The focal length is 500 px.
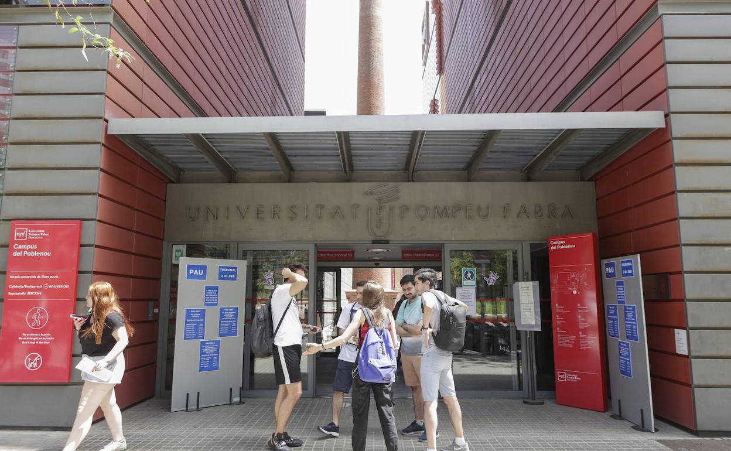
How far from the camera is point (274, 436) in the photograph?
4.86m

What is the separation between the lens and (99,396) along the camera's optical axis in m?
4.41

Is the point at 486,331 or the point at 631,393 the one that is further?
the point at 486,331

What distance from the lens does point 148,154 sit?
693 cm

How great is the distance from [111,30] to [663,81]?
21.7 ft

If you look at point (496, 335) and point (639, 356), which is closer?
point (639, 356)

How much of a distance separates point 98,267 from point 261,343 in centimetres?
235

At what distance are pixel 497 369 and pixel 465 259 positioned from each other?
172 cm

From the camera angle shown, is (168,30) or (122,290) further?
(168,30)

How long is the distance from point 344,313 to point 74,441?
275cm

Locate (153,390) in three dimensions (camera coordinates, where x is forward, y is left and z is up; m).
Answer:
(7.30, 3.12, -2.43)

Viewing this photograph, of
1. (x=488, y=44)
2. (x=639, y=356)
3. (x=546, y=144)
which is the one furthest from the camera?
(x=488, y=44)

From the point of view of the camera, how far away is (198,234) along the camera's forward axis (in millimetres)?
7742

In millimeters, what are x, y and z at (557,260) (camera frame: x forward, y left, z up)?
(7094, -2749, -498)

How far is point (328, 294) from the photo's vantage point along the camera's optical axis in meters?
9.35

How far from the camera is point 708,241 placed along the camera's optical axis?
5.50m

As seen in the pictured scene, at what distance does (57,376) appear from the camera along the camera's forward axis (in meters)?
5.47

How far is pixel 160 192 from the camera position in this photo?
25.0 ft

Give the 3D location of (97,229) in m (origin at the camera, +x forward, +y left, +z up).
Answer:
(5.79, 3.12, -0.04)

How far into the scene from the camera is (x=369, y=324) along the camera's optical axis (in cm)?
420

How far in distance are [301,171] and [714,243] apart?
5.63m

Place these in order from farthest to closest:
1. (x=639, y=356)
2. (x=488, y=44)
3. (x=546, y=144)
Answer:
(x=488, y=44)
(x=546, y=144)
(x=639, y=356)

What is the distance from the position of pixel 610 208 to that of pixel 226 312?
18.8ft
